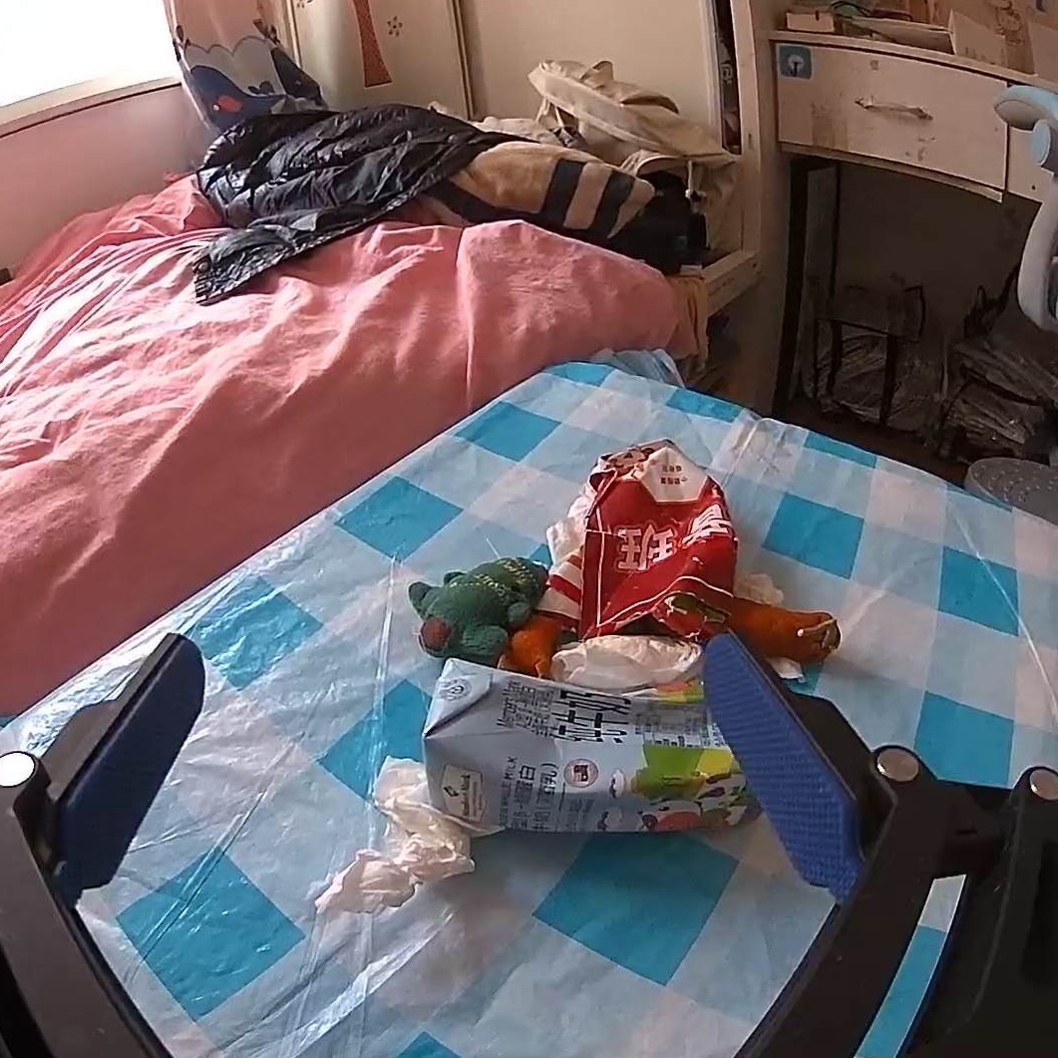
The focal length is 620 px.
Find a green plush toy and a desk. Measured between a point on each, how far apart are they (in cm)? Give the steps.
Green plush toy: at (482, 598), depth ≈ 27.1 cm
Desk: at (900, 110), depth ≈ 64.0 cm
Difference in the image plane ≈ 93.1 cm
Depth difference = 64.0 − 27.1 = 36.9 cm
Total distance = √(difference in the image plane² + depth difference²) = √(93.1² + 36.9²) = 100.1 cm
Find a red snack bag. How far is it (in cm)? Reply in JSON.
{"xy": [651, 558], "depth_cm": 29.5}
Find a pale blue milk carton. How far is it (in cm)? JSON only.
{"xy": [581, 758], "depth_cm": 18.2}
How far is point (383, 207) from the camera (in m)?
0.681
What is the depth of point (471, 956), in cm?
15.9
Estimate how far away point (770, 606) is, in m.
0.254
